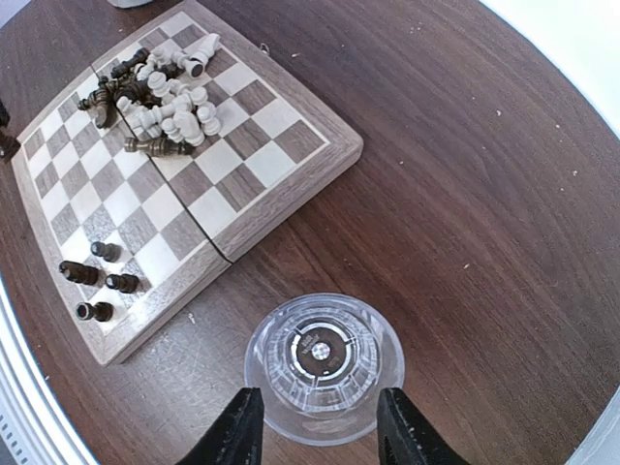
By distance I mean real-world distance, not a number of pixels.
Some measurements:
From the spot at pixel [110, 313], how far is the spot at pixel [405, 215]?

25.6 centimeters

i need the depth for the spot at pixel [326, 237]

26.6 centimeters

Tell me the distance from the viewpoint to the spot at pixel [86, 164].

25.4 centimeters

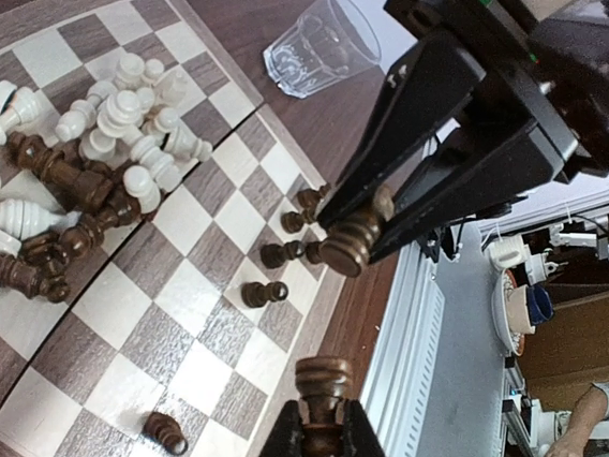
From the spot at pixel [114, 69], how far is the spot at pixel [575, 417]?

111.9 centimeters

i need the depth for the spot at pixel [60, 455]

10.5 centimeters

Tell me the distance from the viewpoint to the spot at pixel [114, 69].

17.3 centimeters

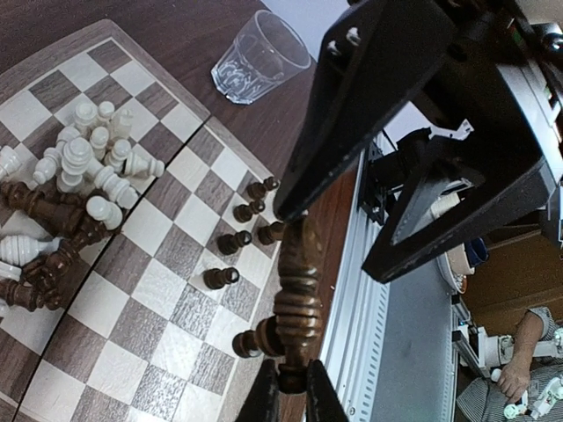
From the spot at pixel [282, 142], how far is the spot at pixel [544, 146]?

31.8 centimeters

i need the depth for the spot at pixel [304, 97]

45.4 centimeters

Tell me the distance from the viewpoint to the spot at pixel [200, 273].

20.2 centimeters

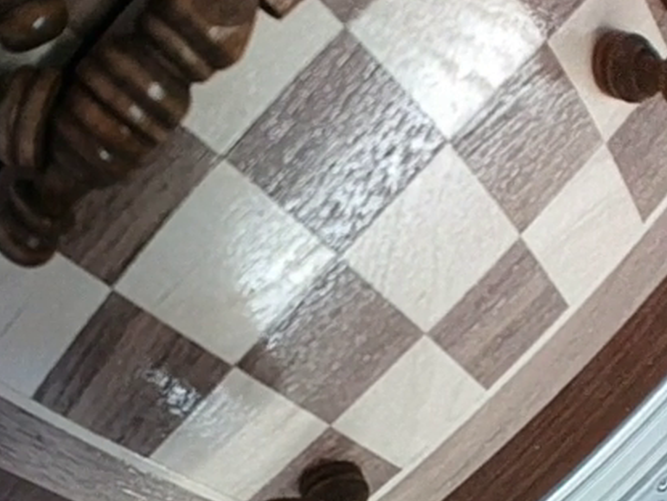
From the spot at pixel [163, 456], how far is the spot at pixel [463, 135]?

9.3 centimeters

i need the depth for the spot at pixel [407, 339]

11.7 centimeters

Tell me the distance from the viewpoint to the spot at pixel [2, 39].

6.2 centimeters

